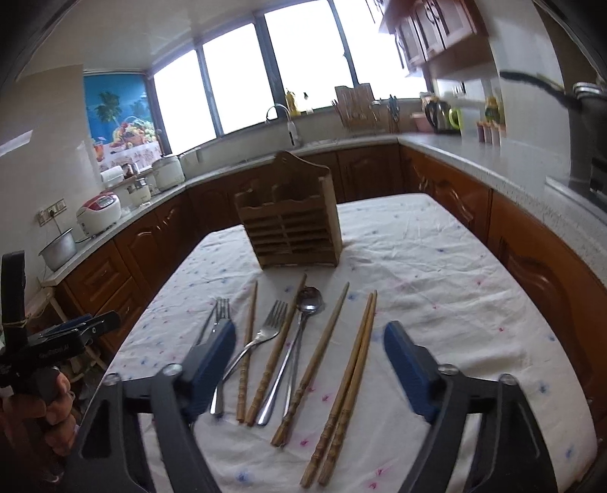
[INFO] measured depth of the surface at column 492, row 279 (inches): 9.7
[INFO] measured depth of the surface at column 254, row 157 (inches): 70.7
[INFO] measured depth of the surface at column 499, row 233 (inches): 13.8
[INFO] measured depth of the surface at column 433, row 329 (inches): 8.6
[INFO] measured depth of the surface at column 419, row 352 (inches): 3.1
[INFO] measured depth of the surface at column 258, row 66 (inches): 59.1
